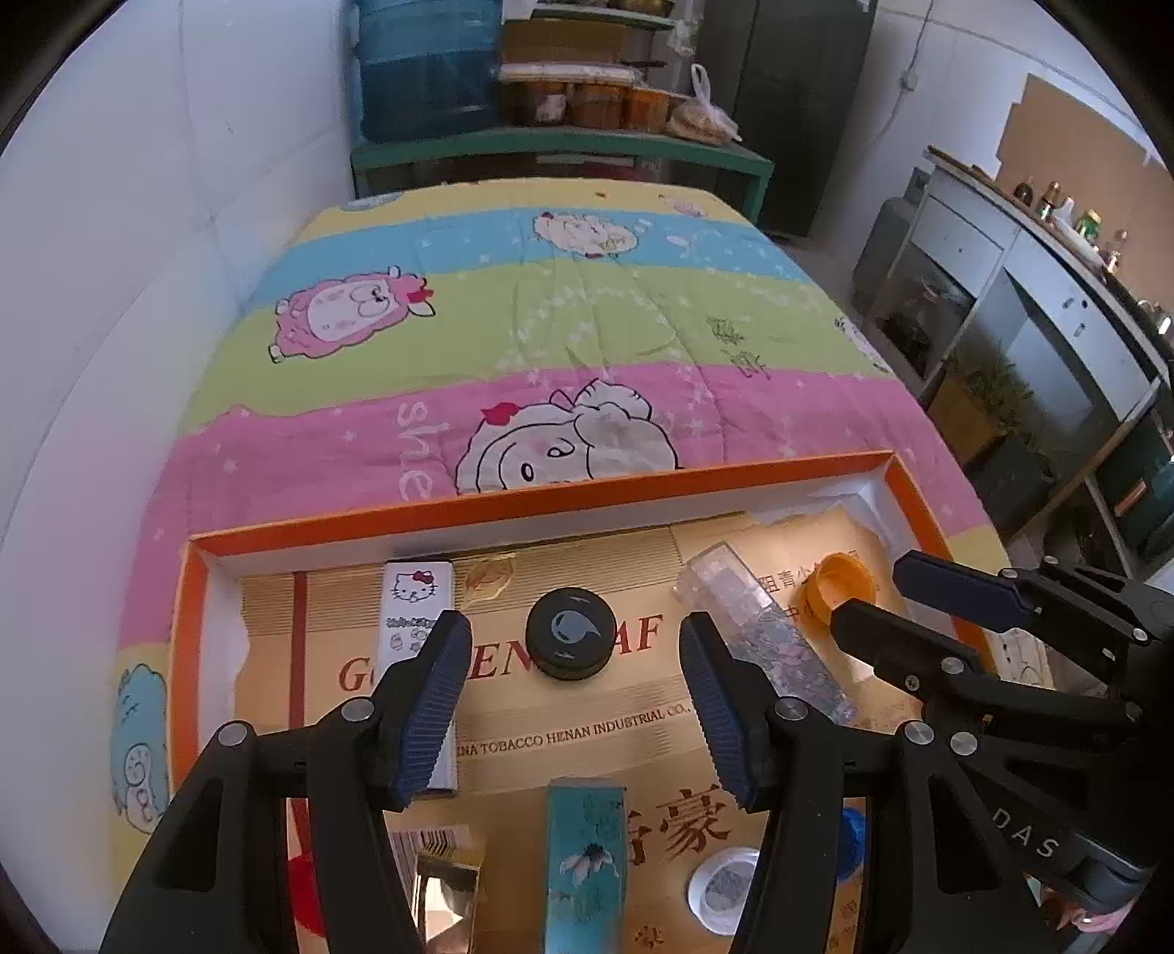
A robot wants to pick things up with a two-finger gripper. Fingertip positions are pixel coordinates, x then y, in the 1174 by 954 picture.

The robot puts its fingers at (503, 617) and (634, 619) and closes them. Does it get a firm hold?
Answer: Yes

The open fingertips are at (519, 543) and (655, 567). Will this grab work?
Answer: No

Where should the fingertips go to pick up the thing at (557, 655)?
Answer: [[496, 621], [643, 652]]

